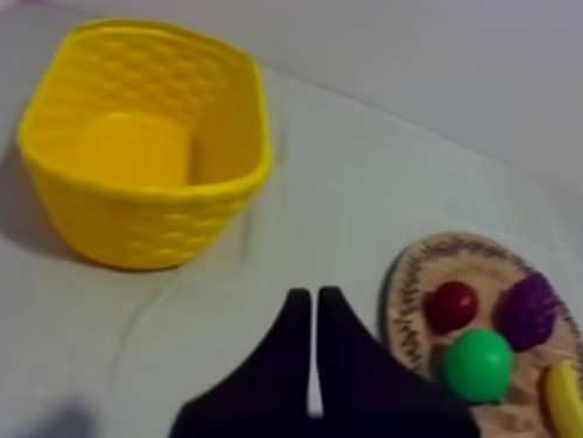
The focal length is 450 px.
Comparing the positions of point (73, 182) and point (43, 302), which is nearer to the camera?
point (73, 182)

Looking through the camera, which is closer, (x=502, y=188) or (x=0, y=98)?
(x=0, y=98)

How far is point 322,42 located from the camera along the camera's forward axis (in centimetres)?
64.7

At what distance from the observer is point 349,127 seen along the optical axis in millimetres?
644

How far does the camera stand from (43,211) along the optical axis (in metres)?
0.374

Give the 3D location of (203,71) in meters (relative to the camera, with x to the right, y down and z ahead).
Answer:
(-0.096, -0.159, 0.463)

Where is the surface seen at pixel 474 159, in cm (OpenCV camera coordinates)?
(31.5, -10.4, 73.0)

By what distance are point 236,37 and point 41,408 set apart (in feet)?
1.878

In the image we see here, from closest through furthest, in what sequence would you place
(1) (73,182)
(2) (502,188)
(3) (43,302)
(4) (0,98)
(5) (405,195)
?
(1) (73,182), (3) (43,302), (4) (0,98), (5) (405,195), (2) (502,188)

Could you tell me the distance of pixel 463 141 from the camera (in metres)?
0.742

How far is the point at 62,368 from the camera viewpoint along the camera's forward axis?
0.956ft

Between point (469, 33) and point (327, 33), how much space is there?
22.0cm

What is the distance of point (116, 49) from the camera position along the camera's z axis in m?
0.428

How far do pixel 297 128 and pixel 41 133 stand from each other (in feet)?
1.154

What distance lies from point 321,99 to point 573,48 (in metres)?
0.436

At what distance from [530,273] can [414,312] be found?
0.766 ft

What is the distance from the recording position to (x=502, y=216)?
639 mm

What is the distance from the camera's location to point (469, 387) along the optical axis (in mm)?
369

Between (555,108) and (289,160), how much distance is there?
1.642ft

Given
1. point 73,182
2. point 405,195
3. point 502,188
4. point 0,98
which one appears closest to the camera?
point 73,182

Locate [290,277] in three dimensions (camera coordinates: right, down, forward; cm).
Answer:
(-0.1, 5.6, 42.8)

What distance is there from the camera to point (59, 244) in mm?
360

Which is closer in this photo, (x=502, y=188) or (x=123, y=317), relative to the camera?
(x=123, y=317)
